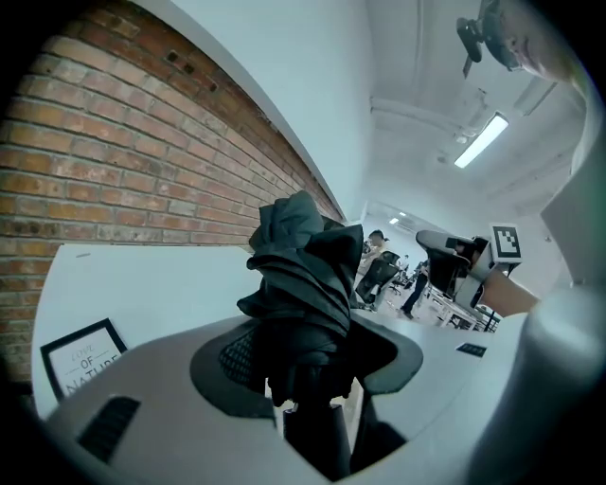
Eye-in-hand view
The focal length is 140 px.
Please report the distance between the lens and the point at (372, 196).
2.7 m.
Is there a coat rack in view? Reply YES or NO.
NO.
Can you tell how far the point at (390, 306) is from the camera?
2.8 m.
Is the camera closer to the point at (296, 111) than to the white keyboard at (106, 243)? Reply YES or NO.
I'd need a view that shows the white keyboard, and this one doesn't.
